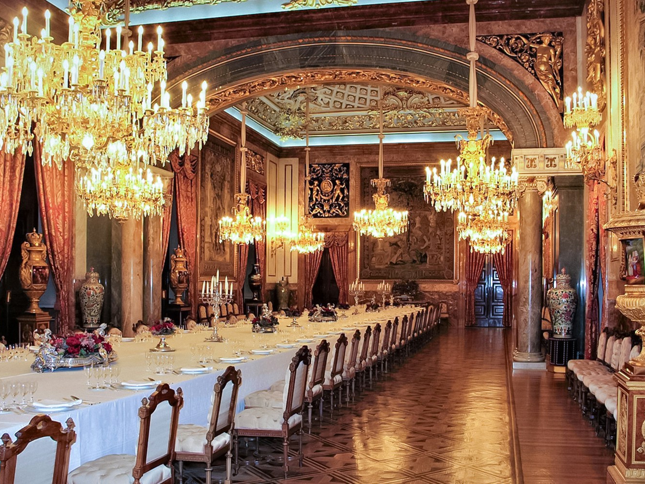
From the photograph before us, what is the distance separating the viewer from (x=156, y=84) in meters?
11.9

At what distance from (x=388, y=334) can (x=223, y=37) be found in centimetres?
537

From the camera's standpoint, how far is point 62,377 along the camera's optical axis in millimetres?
4544

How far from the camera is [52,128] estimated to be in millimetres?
5950

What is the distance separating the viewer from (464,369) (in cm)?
1156

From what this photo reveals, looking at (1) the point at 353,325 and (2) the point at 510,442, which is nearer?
(2) the point at 510,442

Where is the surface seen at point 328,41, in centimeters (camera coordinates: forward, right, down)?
(1131, 9, -315)

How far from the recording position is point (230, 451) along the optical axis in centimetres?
475

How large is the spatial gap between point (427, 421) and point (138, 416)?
13.3ft

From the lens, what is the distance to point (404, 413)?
776 centimetres

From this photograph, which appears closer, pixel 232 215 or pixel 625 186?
pixel 625 186

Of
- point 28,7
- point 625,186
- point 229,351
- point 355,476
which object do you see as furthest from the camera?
point 28,7

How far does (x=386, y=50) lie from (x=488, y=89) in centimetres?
170

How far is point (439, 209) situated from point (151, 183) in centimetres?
497

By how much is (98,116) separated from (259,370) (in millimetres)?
2473

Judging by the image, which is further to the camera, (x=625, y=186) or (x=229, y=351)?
(x=625, y=186)

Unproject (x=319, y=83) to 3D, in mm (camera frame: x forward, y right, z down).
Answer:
(12716, -61, -2796)

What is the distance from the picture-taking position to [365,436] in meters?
6.60

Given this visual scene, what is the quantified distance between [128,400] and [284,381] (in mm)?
2838

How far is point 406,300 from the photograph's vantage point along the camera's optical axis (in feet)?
66.0

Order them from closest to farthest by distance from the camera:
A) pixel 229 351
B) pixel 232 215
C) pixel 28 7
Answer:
pixel 229 351 → pixel 28 7 → pixel 232 215

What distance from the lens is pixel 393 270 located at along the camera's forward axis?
21.1 meters

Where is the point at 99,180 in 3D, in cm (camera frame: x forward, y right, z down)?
(766, -240, -66)
